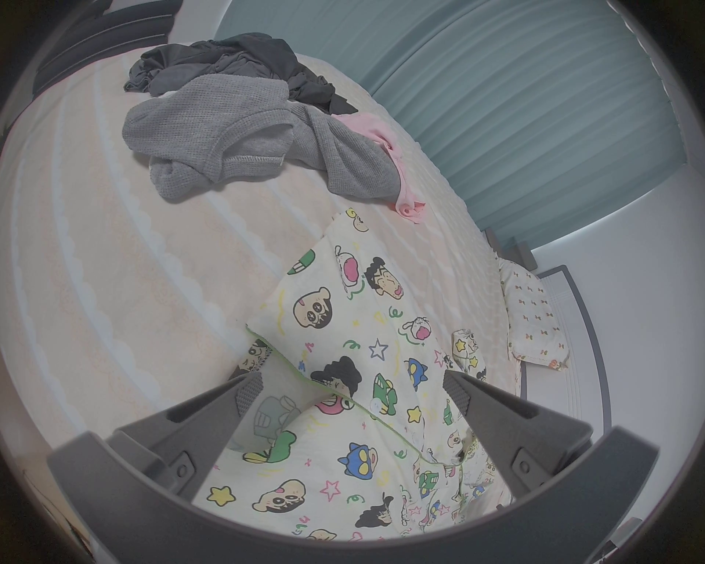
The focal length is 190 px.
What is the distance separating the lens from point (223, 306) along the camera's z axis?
14.4 centimetres

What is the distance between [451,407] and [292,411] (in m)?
0.265

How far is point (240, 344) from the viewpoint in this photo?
14.2 centimetres

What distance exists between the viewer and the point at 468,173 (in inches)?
41.71

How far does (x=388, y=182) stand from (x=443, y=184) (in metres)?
0.749

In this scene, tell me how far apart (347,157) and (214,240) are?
0.723 feet

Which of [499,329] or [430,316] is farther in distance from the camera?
[499,329]

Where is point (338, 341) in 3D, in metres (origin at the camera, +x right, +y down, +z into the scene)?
(-0.015, 0.061, 0.192)

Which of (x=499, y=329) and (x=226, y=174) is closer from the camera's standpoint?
(x=226, y=174)

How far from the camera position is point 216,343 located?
5.12 inches

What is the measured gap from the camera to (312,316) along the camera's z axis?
0.187 metres

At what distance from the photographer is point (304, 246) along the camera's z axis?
21.7 cm

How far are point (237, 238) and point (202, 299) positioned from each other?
7.1 cm

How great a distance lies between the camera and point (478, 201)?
117.1 centimetres

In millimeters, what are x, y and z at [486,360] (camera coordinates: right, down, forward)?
(371, 215, 436)

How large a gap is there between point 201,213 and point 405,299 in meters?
0.267

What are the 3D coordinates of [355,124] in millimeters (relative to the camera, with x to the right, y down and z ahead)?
(7, -307, 303)

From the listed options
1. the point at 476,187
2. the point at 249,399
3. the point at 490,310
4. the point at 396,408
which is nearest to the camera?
the point at 249,399

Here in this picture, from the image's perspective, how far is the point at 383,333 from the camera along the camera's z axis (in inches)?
8.80

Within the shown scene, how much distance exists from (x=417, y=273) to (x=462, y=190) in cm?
124.7

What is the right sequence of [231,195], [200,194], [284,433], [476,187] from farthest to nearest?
[476,187]
[231,195]
[200,194]
[284,433]

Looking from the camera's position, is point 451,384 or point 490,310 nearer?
point 451,384

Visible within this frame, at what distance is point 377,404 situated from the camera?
185mm
